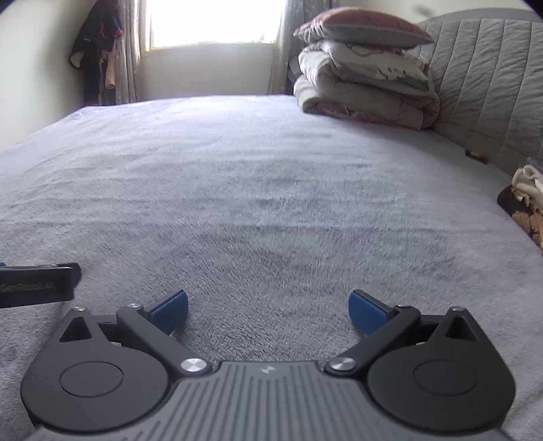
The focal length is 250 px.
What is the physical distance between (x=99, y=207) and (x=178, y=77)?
2.453m

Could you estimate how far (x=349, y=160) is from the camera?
1.293 feet

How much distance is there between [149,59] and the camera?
190.0 centimetres

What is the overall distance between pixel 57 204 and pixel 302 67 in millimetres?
1146

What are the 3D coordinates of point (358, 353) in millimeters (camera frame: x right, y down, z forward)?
(25, 34, 61)

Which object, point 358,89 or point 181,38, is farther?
point 181,38

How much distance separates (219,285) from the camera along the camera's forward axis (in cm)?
16.2

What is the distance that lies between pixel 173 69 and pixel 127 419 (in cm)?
271.7

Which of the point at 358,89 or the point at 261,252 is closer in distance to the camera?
the point at 261,252

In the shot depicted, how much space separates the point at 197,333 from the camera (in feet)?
0.428

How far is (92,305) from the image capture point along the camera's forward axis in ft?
0.444

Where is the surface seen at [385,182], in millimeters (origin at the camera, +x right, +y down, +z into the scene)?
(164, -66, 325)

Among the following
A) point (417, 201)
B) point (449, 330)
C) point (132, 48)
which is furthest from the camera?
point (132, 48)

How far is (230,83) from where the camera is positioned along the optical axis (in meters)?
2.157

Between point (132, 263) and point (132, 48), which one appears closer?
point (132, 263)

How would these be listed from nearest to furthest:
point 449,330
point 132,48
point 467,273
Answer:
point 449,330 < point 467,273 < point 132,48

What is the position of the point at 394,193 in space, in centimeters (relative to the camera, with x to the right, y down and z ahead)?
(16.4, -4.8, 29.9)

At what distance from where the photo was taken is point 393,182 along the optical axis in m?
0.329

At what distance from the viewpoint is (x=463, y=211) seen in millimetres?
271

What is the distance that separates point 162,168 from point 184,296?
10.45 inches

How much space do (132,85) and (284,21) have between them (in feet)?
5.137

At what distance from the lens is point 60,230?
20.0 cm

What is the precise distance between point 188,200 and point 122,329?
0.198 meters
